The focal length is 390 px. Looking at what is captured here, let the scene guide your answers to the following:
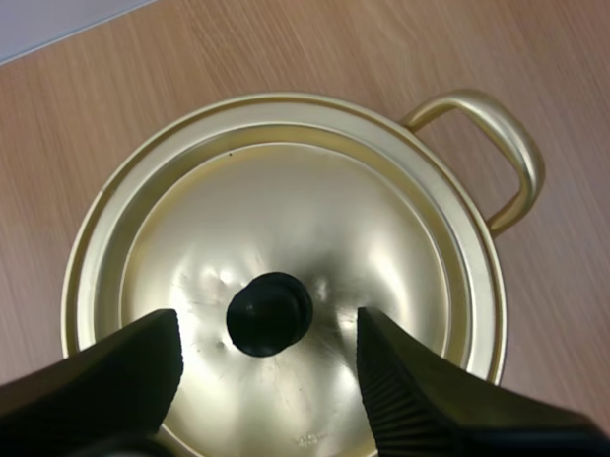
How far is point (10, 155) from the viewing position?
244 mm

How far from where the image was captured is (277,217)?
6.03 inches

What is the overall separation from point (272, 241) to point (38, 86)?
0.21m

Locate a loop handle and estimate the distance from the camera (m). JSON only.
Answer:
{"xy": [513, 158], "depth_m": 0.118}

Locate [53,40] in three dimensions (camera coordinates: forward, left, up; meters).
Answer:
(0.242, 0.160, 0.120)

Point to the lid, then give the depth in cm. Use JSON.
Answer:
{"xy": [312, 207], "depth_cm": 15.2}

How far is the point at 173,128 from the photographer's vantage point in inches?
6.13

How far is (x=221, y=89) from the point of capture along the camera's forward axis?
229 millimetres

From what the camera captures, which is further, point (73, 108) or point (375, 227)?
point (73, 108)

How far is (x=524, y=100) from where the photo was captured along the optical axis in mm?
209

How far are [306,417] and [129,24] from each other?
24.6 cm

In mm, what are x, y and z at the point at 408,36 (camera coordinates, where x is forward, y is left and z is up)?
(218, -60, 111)

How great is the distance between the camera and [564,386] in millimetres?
197

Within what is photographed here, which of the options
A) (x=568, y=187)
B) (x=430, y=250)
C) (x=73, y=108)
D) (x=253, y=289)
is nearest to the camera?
(x=253, y=289)

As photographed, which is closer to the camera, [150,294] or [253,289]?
[253,289]

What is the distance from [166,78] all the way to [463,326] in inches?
8.41

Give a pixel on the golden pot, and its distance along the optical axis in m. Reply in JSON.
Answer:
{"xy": [87, 277], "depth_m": 0.159}

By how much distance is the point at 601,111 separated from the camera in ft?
0.67

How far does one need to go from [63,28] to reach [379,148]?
223 millimetres

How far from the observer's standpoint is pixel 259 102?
0.497ft
